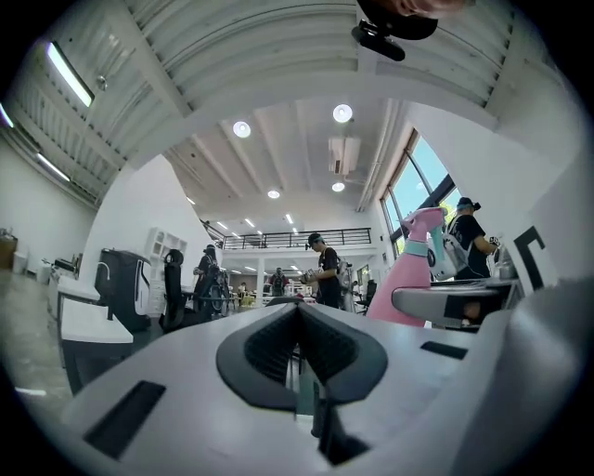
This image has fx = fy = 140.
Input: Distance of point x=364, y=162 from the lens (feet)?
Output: 17 ft
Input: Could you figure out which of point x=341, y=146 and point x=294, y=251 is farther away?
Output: Point x=294, y=251
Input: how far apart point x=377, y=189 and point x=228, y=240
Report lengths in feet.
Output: 26 ft
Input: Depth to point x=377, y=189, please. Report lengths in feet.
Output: 17 ft
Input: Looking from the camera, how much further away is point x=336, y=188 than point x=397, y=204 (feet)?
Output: 5 ft
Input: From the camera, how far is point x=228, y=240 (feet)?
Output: 25 ft
